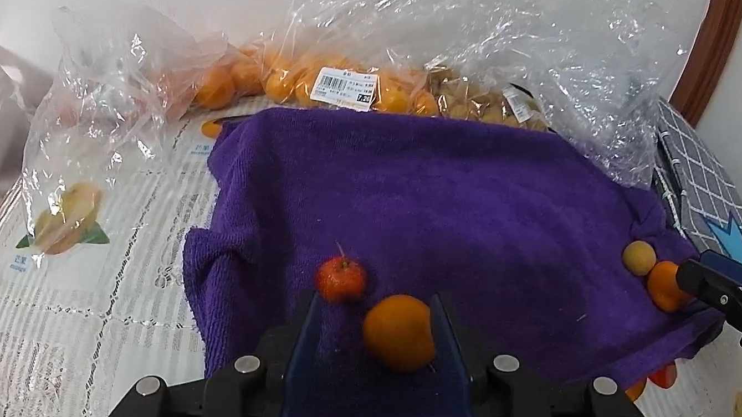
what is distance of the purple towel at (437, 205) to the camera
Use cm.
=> From the viewpoint of this photo, the purple towel at (437, 205) is 22.5 cm away.
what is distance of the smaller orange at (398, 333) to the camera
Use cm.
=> From the viewpoint of this photo, the smaller orange at (398, 333) is 12.9 cm away.
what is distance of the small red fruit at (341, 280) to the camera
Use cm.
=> From the viewpoint of this photo, the small red fruit at (341, 280) is 15.1 cm away.
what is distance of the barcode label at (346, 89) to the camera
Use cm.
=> From the viewpoint of this photo, the barcode label at (346, 89) is 29.6 cm away.
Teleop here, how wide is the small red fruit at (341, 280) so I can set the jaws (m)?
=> To grasp the small red fruit at (341, 280), the gripper must open about 0.024 m.
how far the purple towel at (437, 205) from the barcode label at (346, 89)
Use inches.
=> Measured point to point, the purple towel at (437, 205) and the barcode label at (346, 89) are 5.8 in apart.
